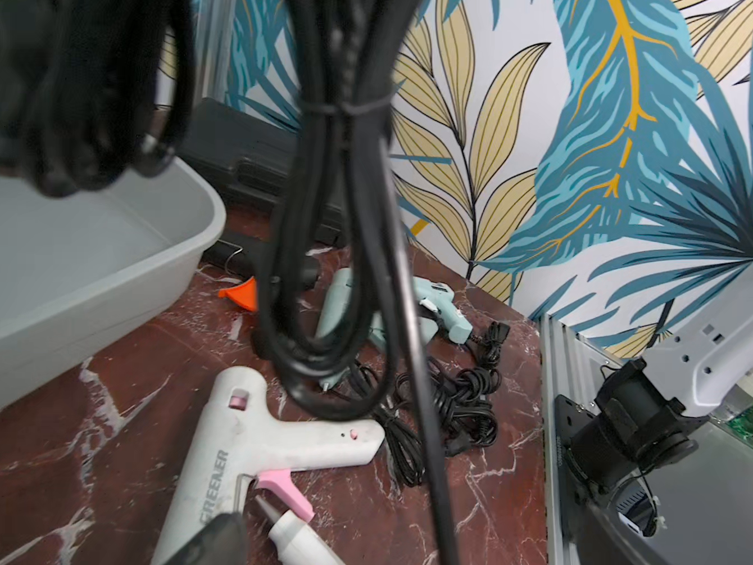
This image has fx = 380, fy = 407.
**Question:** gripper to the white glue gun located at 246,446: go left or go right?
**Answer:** Left

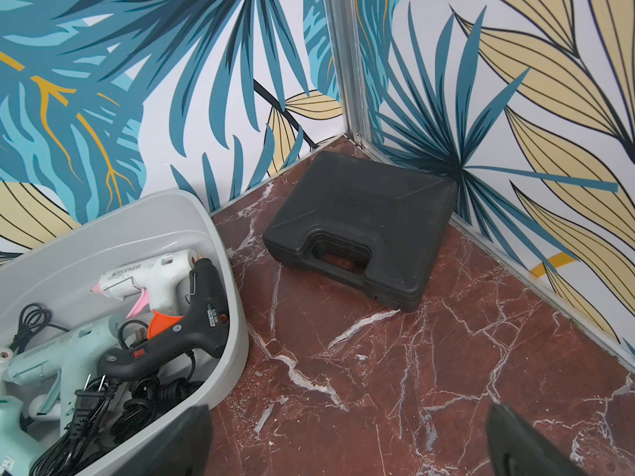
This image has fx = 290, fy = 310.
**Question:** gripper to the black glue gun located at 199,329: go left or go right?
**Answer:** Left

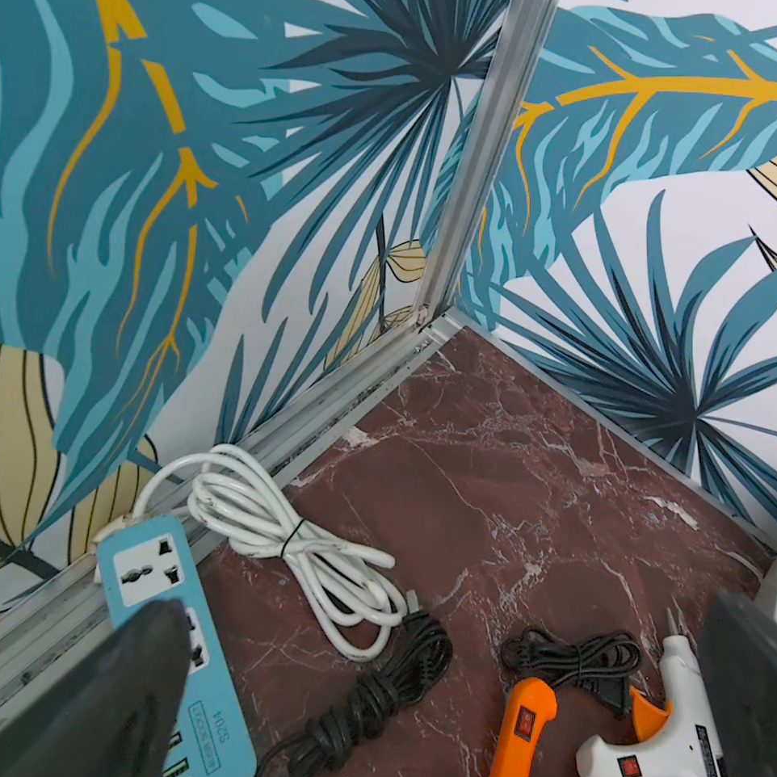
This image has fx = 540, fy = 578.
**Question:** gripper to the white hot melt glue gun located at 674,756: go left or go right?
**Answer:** Right

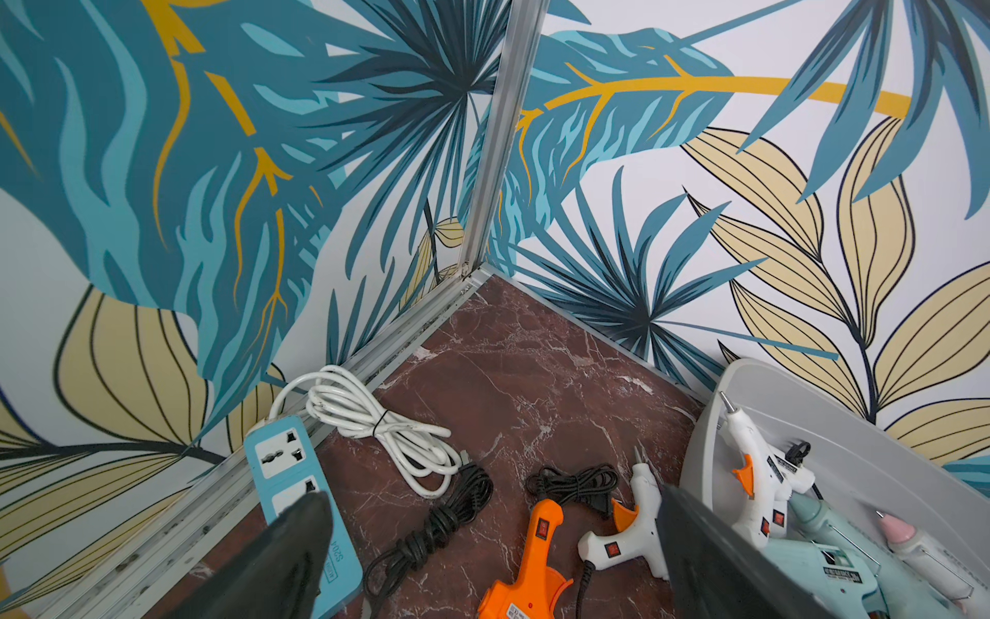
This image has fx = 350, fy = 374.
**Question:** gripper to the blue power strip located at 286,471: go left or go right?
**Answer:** Left

